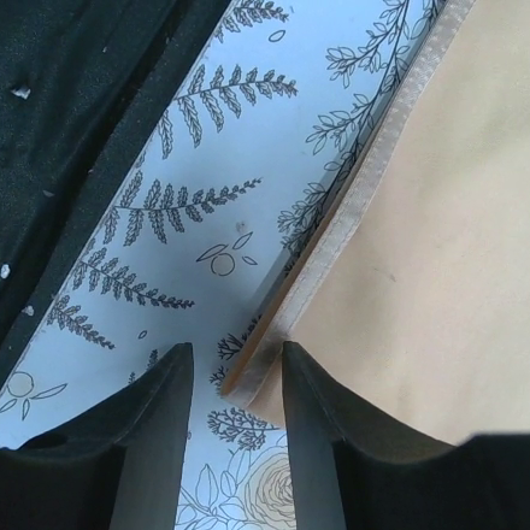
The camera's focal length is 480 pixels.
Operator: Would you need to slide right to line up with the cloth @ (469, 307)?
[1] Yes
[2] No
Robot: [1] Yes
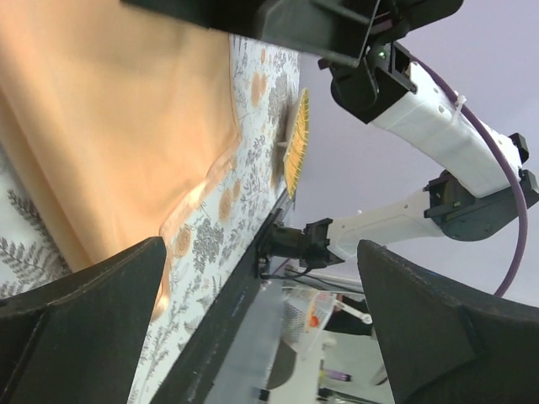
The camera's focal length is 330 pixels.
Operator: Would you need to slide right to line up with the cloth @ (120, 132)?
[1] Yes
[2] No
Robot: [2] No
